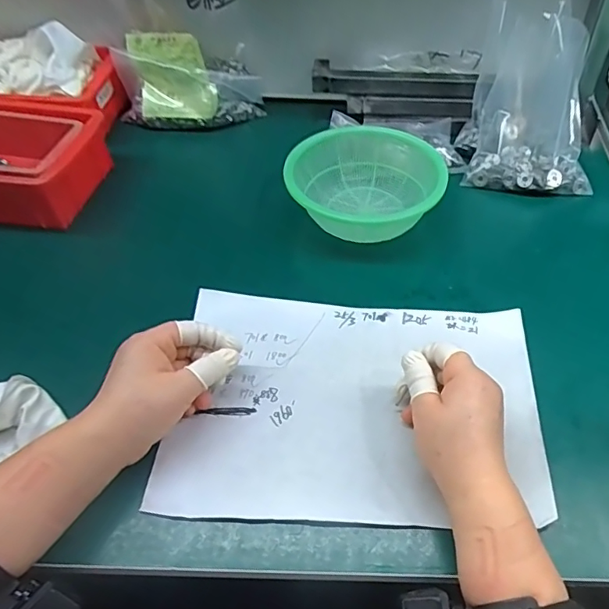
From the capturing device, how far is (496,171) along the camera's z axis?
1.939 ft

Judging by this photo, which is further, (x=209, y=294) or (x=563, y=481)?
(x=209, y=294)

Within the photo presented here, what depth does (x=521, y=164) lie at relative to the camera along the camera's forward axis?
23.02 inches

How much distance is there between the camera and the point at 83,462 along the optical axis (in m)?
0.339

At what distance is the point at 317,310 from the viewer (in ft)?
1.583

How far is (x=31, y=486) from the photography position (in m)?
0.324

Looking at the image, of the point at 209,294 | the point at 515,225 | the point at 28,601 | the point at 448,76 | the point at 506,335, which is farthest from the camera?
the point at 448,76

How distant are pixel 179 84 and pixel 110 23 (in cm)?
9.7

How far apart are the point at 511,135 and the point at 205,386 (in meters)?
0.459

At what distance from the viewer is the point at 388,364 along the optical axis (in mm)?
428

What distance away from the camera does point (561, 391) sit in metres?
0.392

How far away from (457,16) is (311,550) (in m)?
0.757

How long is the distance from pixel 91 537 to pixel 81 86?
20.42 inches

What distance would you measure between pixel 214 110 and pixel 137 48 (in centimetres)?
10.3

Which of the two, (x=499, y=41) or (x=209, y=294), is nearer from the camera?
(x=209, y=294)

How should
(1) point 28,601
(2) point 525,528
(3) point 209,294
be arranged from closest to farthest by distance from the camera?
(2) point 525,528, (1) point 28,601, (3) point 209,294

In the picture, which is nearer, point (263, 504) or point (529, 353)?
point (263, 504)

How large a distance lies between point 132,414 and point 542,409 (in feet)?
1.006

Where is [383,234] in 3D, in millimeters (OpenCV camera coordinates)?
(86, -68, 543)

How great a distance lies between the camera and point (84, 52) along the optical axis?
68.8cm

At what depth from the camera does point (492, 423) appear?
0.317 metres

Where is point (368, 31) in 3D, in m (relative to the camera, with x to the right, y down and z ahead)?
(0.094, -0.355, 0.744)

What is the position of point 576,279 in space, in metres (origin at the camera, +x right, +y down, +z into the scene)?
(0.268, -0.023, 0.478)
